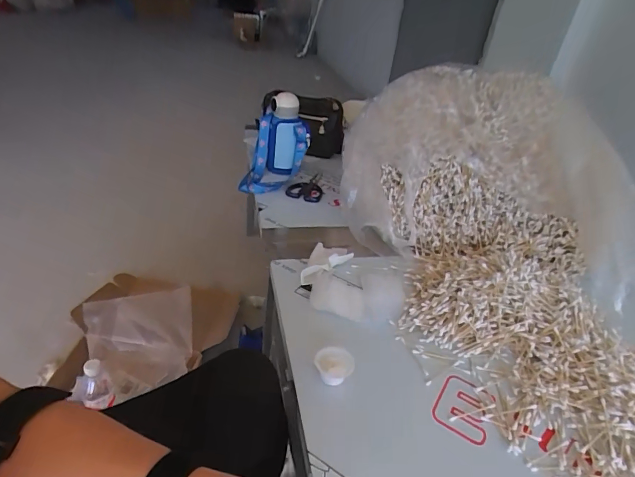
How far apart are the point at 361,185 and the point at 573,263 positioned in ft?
1.415

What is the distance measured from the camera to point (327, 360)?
56.6cm

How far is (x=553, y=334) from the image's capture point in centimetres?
64.2

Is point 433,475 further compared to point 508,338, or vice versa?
point 508,338

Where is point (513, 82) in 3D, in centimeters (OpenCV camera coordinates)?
(39.5, -31.5, 83.2)

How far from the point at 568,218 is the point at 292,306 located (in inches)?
22.68

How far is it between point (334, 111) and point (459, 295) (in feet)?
2.252

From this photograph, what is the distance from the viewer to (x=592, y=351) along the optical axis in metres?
0.635

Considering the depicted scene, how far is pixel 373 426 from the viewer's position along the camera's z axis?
546mm

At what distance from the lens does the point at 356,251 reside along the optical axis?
825 mm

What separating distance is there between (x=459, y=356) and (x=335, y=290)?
22.6 cm

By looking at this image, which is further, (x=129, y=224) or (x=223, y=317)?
(x=129, y=224)

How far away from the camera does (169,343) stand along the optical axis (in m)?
1.018

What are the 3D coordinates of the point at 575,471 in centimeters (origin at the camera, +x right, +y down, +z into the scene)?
(30.8, 27.9, 49.6)

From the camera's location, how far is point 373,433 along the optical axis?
0.537 metres

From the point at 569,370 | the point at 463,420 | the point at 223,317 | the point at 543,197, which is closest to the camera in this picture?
the point at 463,420

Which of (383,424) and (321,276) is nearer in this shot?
(383,424)

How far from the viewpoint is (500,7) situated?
213.4 cm

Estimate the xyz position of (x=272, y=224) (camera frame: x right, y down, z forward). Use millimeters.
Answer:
(-103, -32, 908)

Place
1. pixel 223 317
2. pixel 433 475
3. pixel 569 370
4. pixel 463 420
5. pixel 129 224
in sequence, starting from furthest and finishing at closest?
pixel 129 224 → pixel 223 317 → pixel 569 370 → pixel 463 420 → pixel 433 475

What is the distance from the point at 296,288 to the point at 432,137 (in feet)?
1.311

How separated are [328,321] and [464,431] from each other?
0.243 m

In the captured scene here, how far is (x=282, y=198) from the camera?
1.008 metres
